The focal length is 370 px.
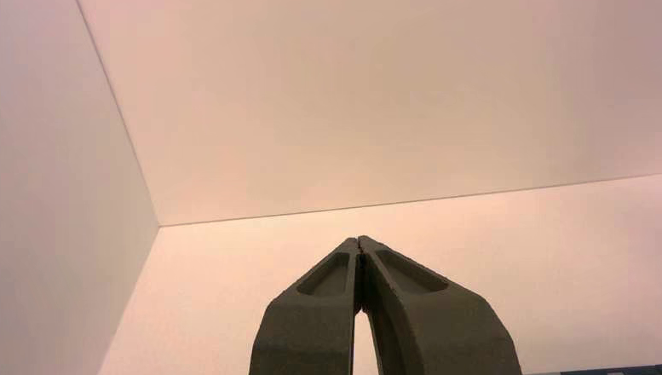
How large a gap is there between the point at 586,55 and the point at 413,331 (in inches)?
28.89

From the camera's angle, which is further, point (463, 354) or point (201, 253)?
point (201, 253)

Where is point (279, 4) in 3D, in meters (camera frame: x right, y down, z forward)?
(-0.075, -0.265, 0.534)

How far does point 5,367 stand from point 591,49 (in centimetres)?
89.0

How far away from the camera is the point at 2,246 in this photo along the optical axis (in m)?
0.36

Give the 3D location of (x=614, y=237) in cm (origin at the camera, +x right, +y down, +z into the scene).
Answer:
(49.8, 8.8, 63.7)

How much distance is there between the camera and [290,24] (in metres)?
0.55

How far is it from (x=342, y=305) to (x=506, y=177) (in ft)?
2.44

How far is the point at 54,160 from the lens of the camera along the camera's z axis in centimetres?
43.9

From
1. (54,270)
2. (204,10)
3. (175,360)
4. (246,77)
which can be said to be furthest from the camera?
(246,77)

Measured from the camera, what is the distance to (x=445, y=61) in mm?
601

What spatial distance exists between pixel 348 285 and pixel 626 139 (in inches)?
33.90

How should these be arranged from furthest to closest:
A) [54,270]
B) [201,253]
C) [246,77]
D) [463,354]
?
[201,253] → [246,77] → [54,270] → [463,354]

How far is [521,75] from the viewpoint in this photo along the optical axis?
2.055 ft

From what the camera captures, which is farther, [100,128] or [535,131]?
[535,131]

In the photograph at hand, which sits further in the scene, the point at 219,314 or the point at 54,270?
the point at 219,314

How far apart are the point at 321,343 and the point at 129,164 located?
0.64 m

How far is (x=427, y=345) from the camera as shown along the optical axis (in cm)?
7.0

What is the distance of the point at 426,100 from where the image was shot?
24.97 inches

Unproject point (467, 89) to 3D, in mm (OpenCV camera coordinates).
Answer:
(234, -169, 630)

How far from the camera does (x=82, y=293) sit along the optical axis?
1.521 feet

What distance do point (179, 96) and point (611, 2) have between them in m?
0.70

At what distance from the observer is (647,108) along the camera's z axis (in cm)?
68.8
